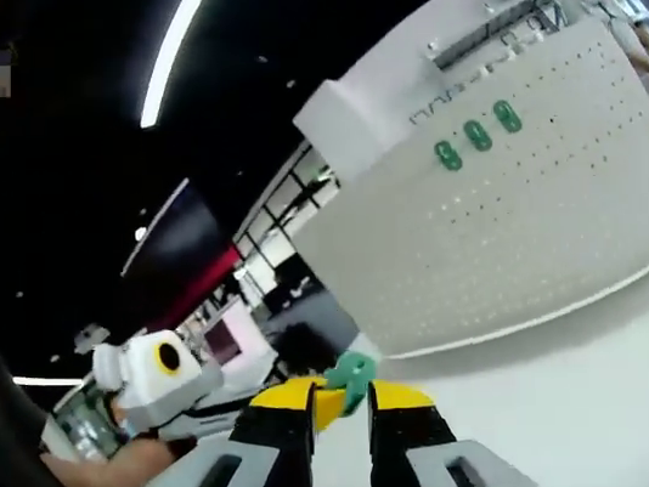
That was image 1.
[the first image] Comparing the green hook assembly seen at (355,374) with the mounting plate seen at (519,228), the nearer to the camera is the green hook assembly.
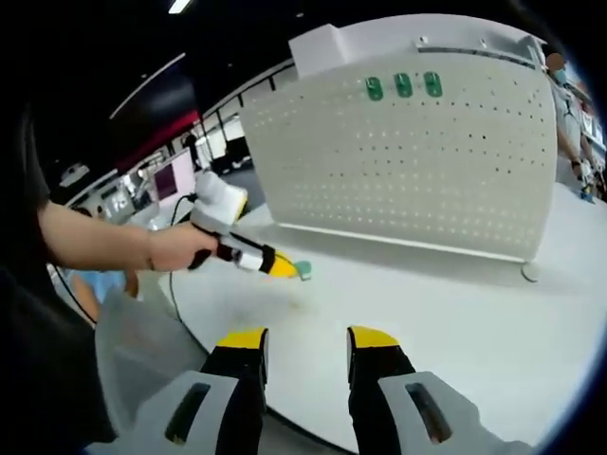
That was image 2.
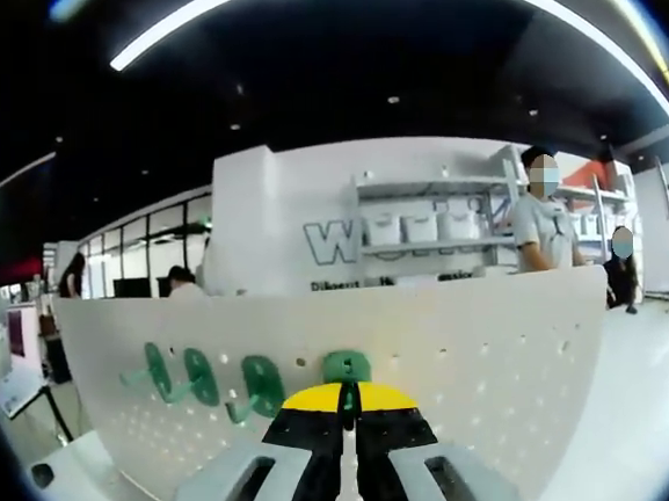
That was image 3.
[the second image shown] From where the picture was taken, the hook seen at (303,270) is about 32.1 centimetres away.
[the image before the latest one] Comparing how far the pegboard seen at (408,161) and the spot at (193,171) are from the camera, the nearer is the pegboard seen at (408,161).
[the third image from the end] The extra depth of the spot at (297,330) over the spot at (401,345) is 225.2 centimetres.
